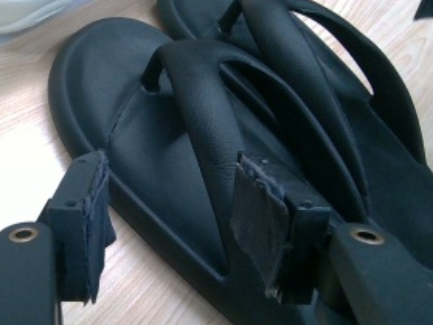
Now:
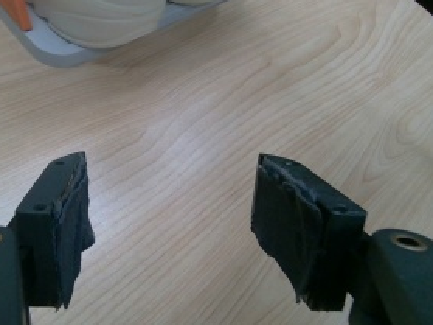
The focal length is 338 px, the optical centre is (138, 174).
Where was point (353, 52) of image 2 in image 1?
hidden
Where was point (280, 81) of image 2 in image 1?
hidden
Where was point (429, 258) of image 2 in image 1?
on the gripper
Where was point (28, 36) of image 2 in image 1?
out of view
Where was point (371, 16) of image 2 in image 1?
out of view
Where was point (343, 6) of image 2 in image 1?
out of view
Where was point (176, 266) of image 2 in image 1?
[100, 283]
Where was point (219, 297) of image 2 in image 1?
[151, 313]
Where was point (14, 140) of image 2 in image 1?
out of view
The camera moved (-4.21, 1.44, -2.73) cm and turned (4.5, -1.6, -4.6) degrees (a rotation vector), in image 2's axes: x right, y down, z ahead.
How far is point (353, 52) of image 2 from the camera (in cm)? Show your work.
Match in image 1: hidden, so can't triangulate
Estimated depth: about 36.1 cm
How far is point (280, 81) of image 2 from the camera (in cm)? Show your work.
Match in image 1: hidden, so can't triangulate
Estimated depth: about 30.2 cm
